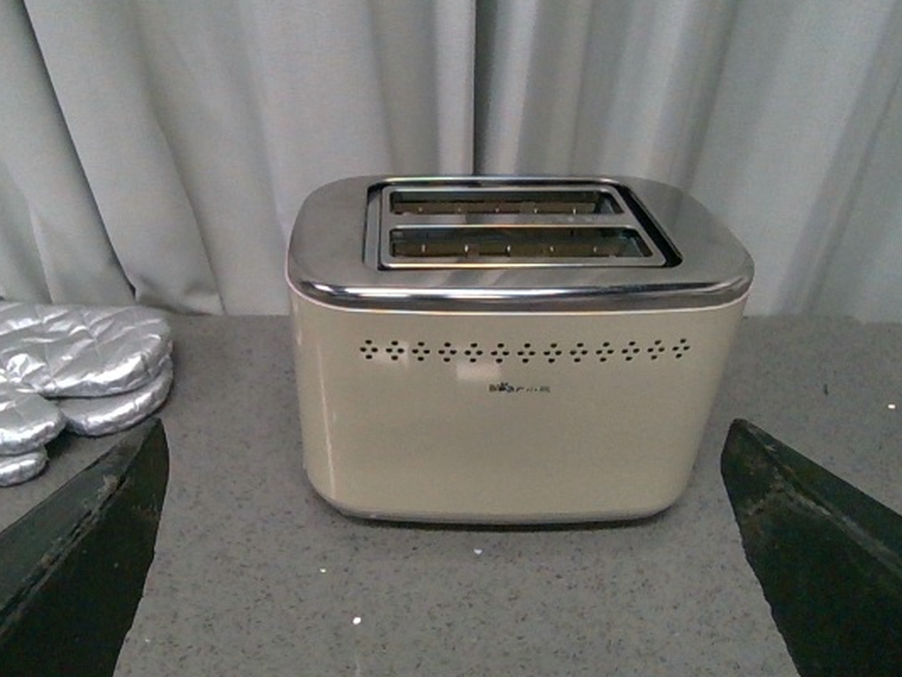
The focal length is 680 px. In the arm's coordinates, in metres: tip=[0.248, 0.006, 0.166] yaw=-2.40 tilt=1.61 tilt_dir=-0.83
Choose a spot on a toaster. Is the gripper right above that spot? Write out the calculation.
Toaster: pixel (513, 361)
Where the gripper would land: below the picture
Error right in the picture: about 0.057 m
Error up in the picture: about 0.208 m
Picture right, in the arm's axes = (cos(yaw), sin(yaw)) = (cos(-2.40), sin(-2.40)) = (-0.737, -0.675)
Picture up, in the arm's axes = (-sin(yaw), cos(yaw)) = (0.675, -0.737)
Move = error right * picture right + error up * picture up = 0.057 * (-0.737, -0.675) + 0.208 * (0.675, -0.737) = (0.098, -0.192) m
Goal = tip + move = (0.248, 0.006) + (0.098, -0.192) = (0.346, -0.186) m
Distance to move = sqrt(0.098^2 + (-0.192)^2) = 0.216 m
Lined up (within 0.02 m)? 0.216 >= 0.02, so no
